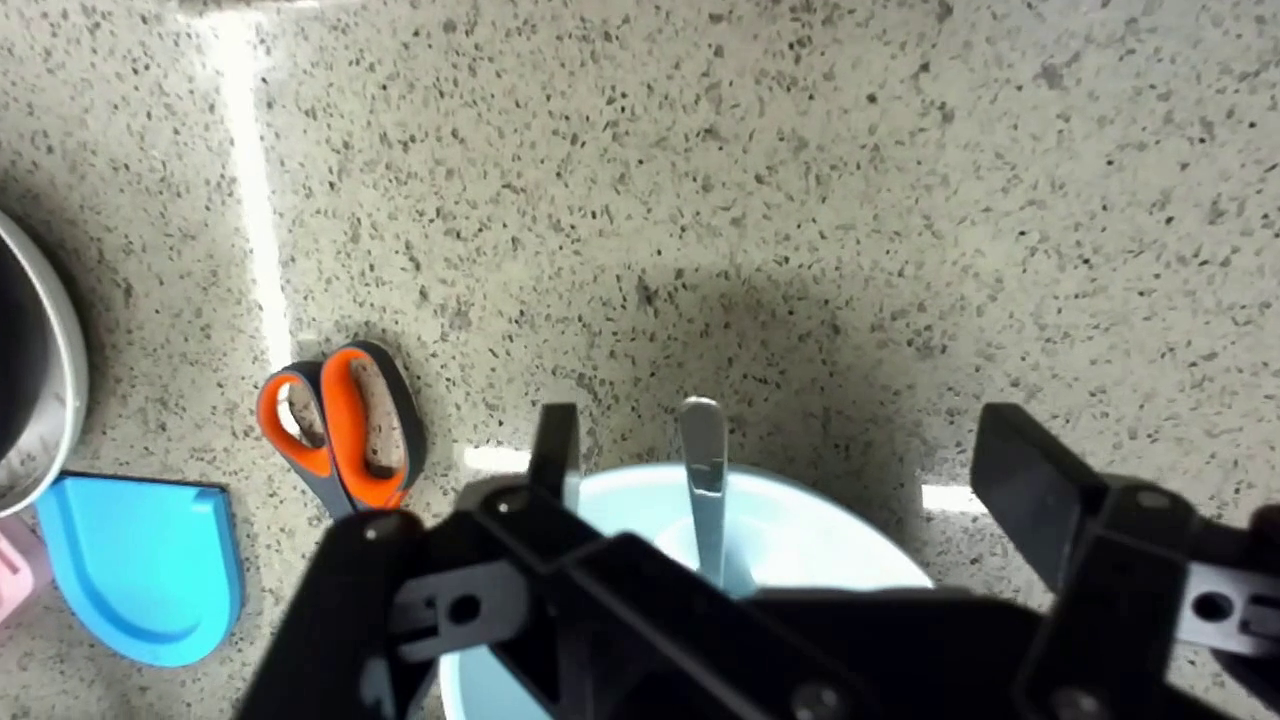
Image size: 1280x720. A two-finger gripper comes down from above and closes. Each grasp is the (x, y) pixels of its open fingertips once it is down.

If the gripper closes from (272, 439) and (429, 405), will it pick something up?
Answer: Yes

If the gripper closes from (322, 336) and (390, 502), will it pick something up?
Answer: Yes

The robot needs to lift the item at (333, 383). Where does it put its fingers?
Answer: [[302, 341], [394, 504]]

